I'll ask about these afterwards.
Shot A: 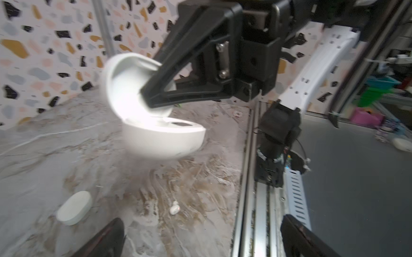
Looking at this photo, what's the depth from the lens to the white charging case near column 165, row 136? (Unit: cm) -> 8.0 centimeters
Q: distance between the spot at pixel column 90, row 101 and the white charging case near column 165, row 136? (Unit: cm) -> 71.5 centimeters
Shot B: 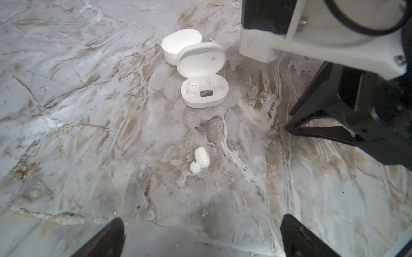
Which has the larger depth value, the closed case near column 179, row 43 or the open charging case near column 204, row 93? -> the closed case
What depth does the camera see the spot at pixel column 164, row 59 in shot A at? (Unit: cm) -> 12.4 centimeters
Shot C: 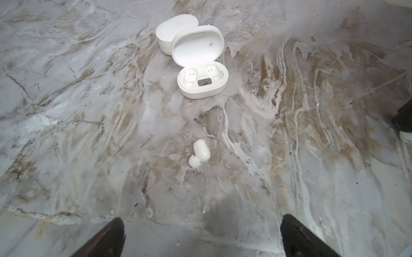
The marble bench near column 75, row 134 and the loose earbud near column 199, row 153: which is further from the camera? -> the marble bench
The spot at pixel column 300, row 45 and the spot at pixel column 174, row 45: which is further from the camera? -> the spot at pixel column 300, row 45
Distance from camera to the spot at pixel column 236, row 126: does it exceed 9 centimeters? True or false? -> true
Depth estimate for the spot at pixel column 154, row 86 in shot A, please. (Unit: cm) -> 11.3 centimeters
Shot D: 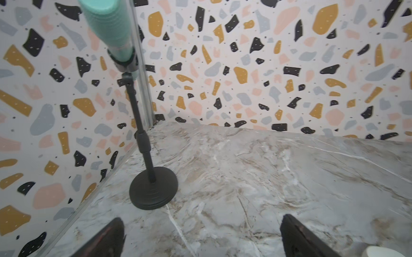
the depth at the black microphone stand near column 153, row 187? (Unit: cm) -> 35.9 centimeters
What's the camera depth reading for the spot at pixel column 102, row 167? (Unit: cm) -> 47.0 centimeters
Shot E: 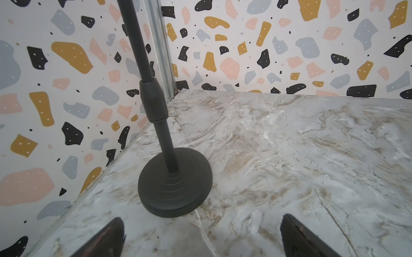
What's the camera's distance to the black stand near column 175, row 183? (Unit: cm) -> 22.3 centimeters
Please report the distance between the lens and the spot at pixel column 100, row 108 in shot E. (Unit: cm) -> 32.9 centimeters
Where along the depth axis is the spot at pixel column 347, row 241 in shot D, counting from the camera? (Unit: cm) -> 28.7 centimeters
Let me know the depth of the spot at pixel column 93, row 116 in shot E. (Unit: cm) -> 31.5 centimeters
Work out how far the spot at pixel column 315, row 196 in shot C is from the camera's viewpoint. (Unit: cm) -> 14.7 centimeters
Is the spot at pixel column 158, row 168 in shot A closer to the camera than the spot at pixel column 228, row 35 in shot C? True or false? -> false
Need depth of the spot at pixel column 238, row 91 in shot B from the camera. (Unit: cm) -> 22.1 centimeters
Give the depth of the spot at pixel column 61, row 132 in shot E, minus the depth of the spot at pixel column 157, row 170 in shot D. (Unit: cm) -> -14.6 centimeters
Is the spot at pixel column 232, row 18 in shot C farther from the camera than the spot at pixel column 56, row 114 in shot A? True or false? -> false
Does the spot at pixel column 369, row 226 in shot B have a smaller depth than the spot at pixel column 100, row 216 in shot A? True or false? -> true
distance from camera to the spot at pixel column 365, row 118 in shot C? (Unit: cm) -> 17.8 centimeters
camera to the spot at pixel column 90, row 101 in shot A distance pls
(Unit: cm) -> 63.2 centimeters
